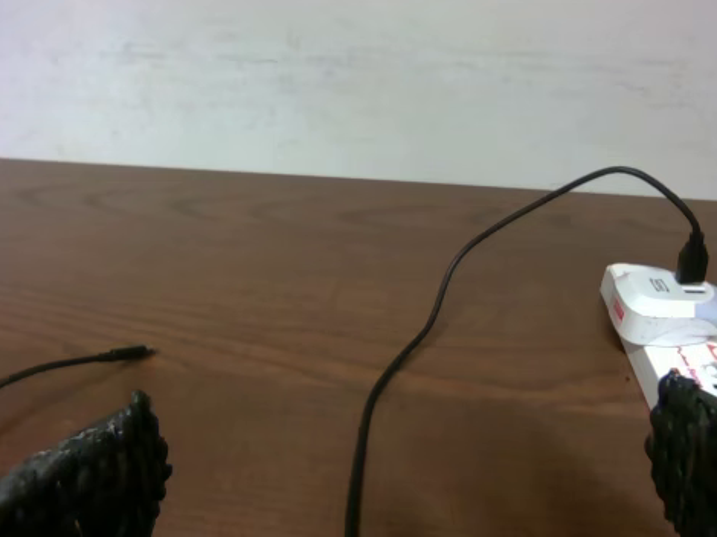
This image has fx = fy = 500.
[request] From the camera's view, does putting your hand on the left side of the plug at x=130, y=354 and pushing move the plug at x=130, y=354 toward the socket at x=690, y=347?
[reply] yes
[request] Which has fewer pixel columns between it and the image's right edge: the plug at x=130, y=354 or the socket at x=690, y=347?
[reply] the socket
